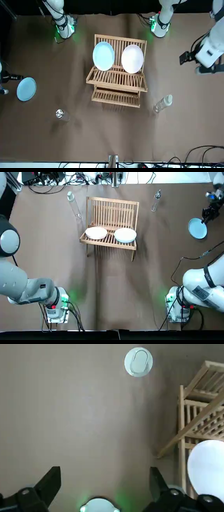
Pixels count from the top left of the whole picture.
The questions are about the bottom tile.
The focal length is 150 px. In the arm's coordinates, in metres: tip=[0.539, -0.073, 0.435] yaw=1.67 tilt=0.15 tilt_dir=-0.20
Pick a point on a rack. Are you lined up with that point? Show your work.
Rack: at (201, 413)
Going straight down, the gripper lands at: (118, 401)
Gap right in the picture ≈ 0.203 m
Gap up in the picture ≈ 0.007 m (measured parallel to the ground, though from here the point appears below the landing spot)
Picture right, in the arm's axes = (cos(yaw), sin(yaw)) = (cos(1.67), sin(1.67)) = (-0.099, 0.995)
Picture up, in the arm's axes = (-sin(yaw), cos(yaw)) = (-0.995, -0.099)
Move = gap right × picture right + gap up × picture up = 0.203 × (-0.099, 0.995) + 0.007 × (-0.995, -0.099) = (-0.027, 0.201) m
Target = tip + move = (0.539, -0.073) + (-0.027, 0.201) = (0.512, 0.128) m
Distance to move = √((-0.027)² + 0.201²) = 0.203 m
Lined up (within 0.02 m)? 0.203 ≥ 0.02, so no
